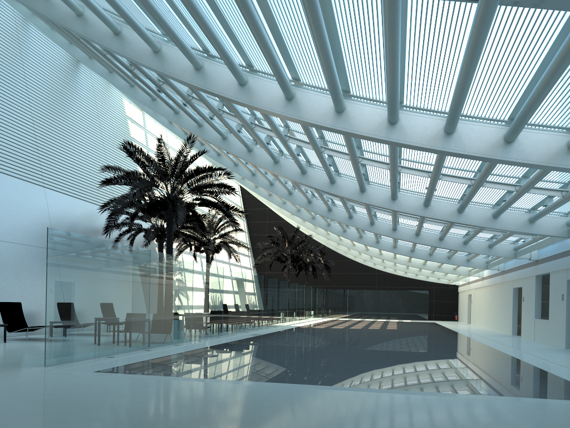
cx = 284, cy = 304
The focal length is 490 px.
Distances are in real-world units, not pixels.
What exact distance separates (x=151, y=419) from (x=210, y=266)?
12.3 metres

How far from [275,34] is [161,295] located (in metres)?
8.11

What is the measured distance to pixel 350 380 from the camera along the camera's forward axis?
341 inches

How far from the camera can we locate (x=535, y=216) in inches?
509

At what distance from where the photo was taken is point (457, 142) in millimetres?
8112

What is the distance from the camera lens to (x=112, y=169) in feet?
53.0

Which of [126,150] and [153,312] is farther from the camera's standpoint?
[126,150]

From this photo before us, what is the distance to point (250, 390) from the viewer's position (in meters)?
7.22

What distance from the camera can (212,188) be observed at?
54.7 feet

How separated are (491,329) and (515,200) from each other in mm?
18489

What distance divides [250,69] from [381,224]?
1229cm

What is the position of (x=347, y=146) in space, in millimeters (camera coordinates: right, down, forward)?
(1352, -3397, 10474)

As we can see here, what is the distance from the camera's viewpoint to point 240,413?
569 centimetres

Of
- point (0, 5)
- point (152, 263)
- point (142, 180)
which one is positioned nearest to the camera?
point (152, 263)

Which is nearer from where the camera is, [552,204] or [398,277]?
[552,204]

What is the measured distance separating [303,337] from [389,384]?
36.4 feet

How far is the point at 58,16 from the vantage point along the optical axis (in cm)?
983

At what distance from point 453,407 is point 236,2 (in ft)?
18.9

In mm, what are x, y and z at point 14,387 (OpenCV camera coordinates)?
(-3947, 1203, 7073)

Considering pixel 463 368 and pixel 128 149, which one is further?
pixel 128 149

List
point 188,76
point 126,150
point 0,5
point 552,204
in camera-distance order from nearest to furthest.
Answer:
point 188,76
point 552,204
point 126,150
point 0,5

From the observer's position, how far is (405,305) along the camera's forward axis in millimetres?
43037

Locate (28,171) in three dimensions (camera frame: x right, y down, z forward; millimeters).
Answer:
(-9776, -5047, 18508)
